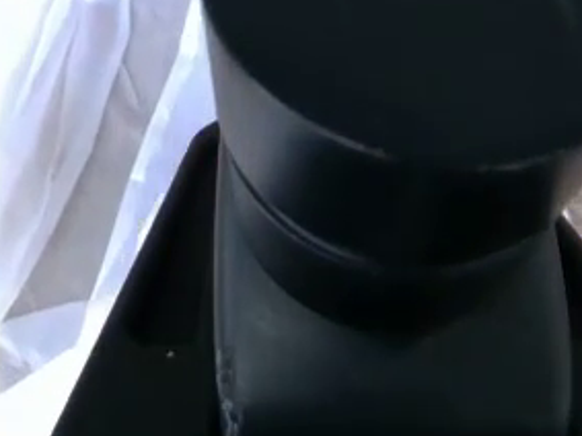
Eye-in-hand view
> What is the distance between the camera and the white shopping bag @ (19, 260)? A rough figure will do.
35 cm
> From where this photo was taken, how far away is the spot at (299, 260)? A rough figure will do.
6 cm
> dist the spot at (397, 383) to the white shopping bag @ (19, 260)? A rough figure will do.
32 cm
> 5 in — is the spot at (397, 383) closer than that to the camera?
Yes
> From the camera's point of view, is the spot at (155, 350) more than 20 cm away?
No
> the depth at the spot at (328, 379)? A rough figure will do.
7 cm
